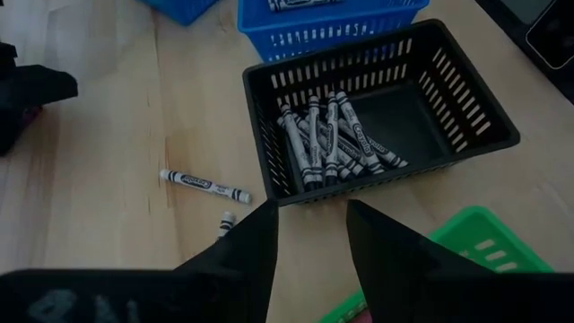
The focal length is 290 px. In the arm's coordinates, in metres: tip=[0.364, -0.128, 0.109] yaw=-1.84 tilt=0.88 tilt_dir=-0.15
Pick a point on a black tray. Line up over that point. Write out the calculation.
Black tray: pixel (386, 107)
Spot straight below the gripper: (325, 268)
Gap right in the image ≈ 0.061 m
Gap up in the image ≈ 0.130 m
Image right, in the arm's axes = (cos(yaw), sin(yaw)) = (cos(-1.84), sin(-1.84)) = (-0.266, -0.964)
Image up, in the arm's axes = (-sin(yaw), cos(yaw)) = (0.964, -0.266)
Move = gap right * image right + gap up * image up = 0.061 * (-0.266, -0.964) + 0.130 * (0.964, -0.266) = (0.109, -0.093) m
New position = tip + move = (0.364, -0.128) + (0.109, -0.093) = (0.473, -0.221) m
Length of the move = sqrt(0.109^2 + (-0.093)^2) = 0.143 m
Lined up already (within 0.02 m)? 0.143 >= 0.02, so no
